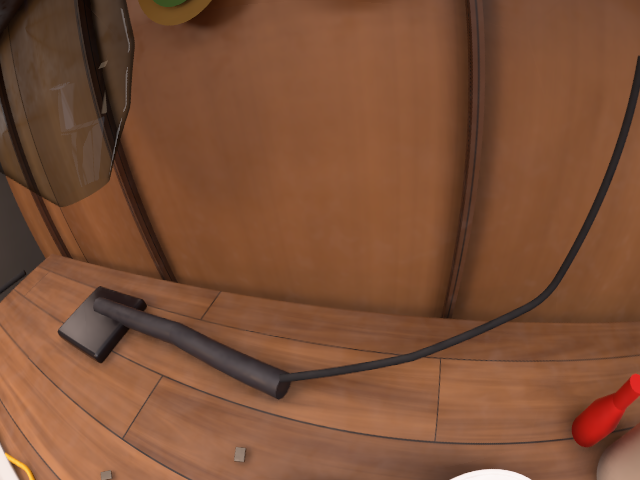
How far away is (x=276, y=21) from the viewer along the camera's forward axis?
35.9 centimetres

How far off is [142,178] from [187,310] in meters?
0.317

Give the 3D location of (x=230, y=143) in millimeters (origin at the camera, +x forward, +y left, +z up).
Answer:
(499, 156, 168)

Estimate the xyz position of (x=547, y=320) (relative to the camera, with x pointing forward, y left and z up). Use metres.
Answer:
(0.516, -0.493, -0.174)

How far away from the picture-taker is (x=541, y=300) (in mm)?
349

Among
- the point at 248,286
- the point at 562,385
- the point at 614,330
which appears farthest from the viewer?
the point at 248,286

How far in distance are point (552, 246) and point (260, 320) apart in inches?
21.61

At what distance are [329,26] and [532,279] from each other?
1.807 feet

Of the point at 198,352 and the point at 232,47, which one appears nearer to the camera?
the point at 232,47

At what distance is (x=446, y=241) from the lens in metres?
0.490

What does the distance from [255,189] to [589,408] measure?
2.100 feet

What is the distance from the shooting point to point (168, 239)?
69.7 cm

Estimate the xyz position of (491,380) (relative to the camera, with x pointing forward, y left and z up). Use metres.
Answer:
(0.373, -0.257, -0.210)

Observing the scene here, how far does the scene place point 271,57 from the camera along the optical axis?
1.294 feet

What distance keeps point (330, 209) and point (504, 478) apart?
465 millimetres

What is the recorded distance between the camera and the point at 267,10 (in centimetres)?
35.1

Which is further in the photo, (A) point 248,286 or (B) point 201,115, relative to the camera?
(A) point 248,286

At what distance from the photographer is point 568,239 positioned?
41.0 centimetres

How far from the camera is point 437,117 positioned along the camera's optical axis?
383 millimetres

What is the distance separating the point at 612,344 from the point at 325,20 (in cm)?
71.8

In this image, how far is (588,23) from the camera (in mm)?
222

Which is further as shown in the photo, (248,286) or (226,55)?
(248,286)

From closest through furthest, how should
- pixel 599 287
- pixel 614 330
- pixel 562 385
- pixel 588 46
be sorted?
pixel 588 46, pixel 562 385, pixel 614 330, pixel 599 287
